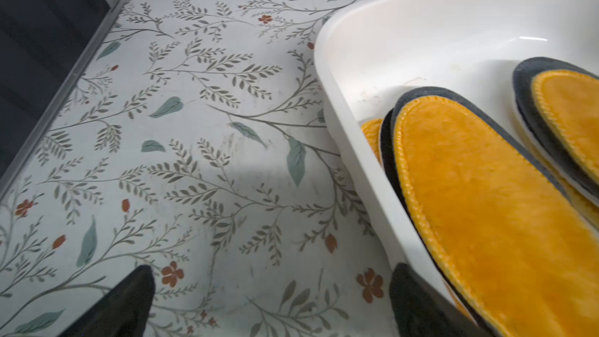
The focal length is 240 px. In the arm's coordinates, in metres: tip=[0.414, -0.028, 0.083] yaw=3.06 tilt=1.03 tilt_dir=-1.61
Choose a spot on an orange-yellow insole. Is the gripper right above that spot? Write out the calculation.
Orange-yellow insole: at (486, 223)
Spot straight below the gripper: (279, 286)
Error right in the image ≈ 0.112 m
Error up in the image ≈ 0.024 m
Image right, in the arm's axes = (cos(yaw), sin(yaw)) = (cos(3.06), sin(3.06)) = (-0.997, 0.082)
Image up, in the arm's axes = (-sin(yaw), cos(yaw)) = (-0.082, -0.997)
Move = error right · image right + error up · image up = 0.112 · (-0.997, 0.082) + 0.024 · (-0.082, -0.997) = (-0.114, -0.015) m
Target = tip + move = (0.414, -0.028) + (-0.114, -0.015) = (0.300, -0.043) m
Distance to move = √((-0.114)² + (-0.015)²) = 0.115 m
Lined up (within 0.02 m)? 0.115 ≥ 0.02, so no
